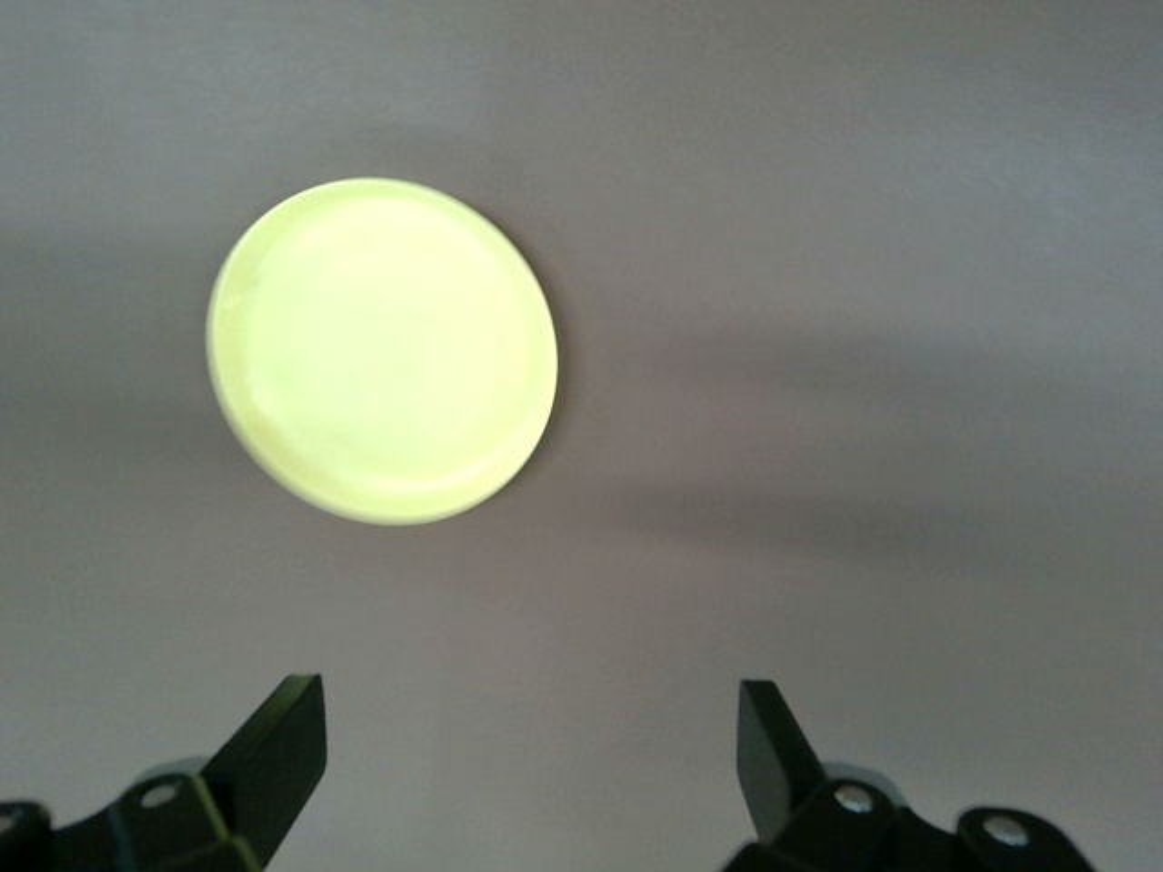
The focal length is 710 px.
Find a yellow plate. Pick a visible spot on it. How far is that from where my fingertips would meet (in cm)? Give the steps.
Where the fingertips would meet: pixel (539, 694), depth ≈ 16.4 cm
Yellow plate: pixel (382, 349), depth ≈ 38.7 cm
Ahead = object depth - fingertip depth = 38.7 - 16.4 = 22.3 cm
Right of the fingertips ≈ -10.1 cm
Down from the fingertips ≈ -10.9 cm
Distance = √(ahead² + right² + down²) = √(22.3² + (-10.1)² + (-10.9)²) = 26.8 cm
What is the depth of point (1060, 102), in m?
0.346
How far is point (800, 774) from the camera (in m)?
0.115
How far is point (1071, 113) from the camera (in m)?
0.348
